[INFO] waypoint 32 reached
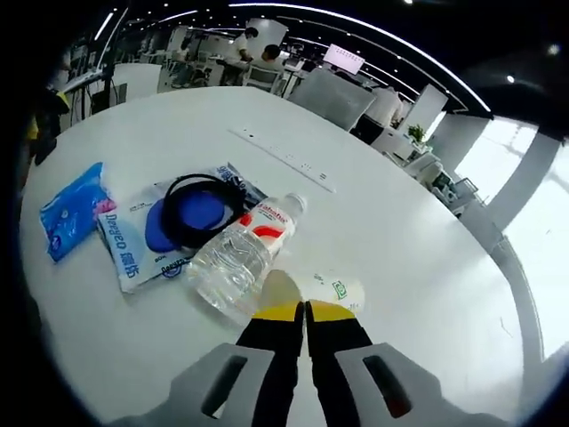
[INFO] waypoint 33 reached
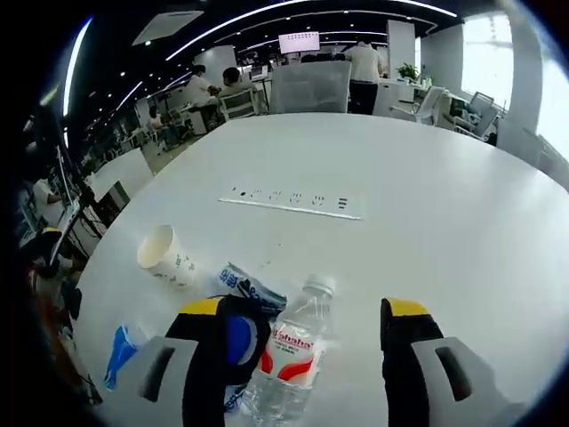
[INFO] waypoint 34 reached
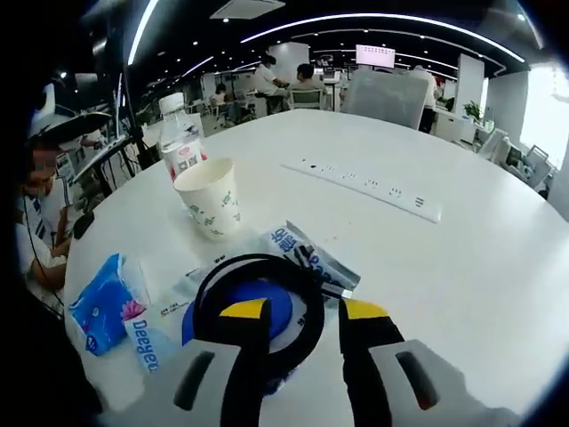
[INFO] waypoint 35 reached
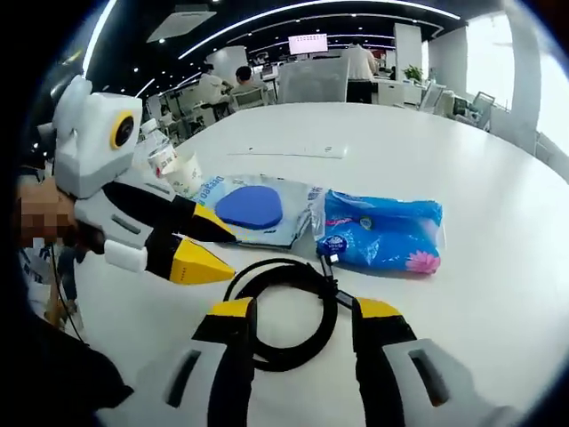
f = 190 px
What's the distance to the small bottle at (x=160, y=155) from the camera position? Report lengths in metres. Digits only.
0.263
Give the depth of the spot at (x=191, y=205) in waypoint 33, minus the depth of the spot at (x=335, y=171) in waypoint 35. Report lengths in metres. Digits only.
0.059
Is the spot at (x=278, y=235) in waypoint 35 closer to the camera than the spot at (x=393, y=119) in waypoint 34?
yep
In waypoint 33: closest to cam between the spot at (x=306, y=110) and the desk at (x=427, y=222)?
desk at (x=427, y=222)
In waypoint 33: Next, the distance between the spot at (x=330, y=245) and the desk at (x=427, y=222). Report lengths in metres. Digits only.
0.175
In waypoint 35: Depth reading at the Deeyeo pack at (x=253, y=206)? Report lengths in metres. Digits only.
0.257
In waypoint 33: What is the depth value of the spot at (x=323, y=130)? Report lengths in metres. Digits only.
0.579
